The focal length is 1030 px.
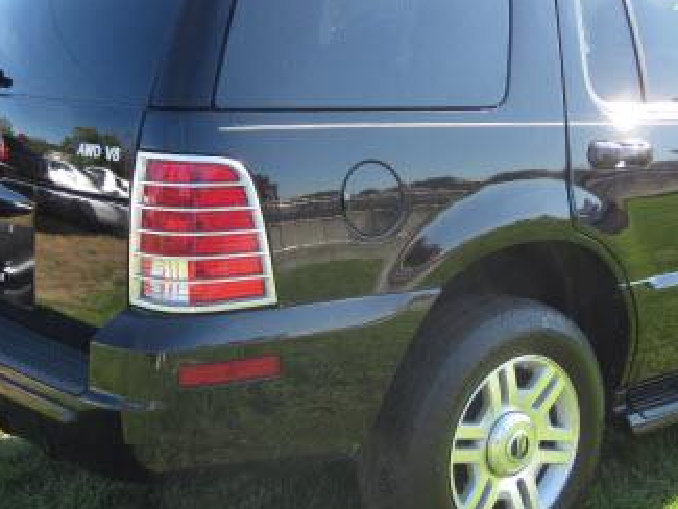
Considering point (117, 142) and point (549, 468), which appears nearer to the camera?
point (117, 142)

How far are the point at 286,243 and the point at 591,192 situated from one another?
1.00 meters

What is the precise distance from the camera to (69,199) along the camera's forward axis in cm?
258

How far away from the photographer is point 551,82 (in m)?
2.86

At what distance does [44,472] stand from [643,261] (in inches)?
81.8

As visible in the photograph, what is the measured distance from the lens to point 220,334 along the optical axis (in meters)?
2.35

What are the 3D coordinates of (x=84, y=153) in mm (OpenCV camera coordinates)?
(-610, -246, 2532)

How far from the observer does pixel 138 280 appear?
2397 mm

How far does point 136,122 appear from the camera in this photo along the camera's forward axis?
7.85 feet

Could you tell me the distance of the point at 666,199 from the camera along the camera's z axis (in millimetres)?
3102

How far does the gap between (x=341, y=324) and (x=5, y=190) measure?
104 cm

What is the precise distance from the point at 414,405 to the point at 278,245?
23.3 inches

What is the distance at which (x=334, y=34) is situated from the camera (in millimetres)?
2520

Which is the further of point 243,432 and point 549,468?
point 549,468

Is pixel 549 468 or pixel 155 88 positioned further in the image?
pixel 549 468

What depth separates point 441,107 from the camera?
264 cm

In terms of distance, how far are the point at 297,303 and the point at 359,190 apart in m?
0.31

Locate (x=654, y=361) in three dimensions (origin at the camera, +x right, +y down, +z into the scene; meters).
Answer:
(1.02, 0.35, 3.27)

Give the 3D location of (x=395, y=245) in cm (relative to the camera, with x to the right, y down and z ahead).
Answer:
(14, -2, 254)

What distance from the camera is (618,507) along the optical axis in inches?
128

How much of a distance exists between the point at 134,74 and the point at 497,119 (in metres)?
0.95
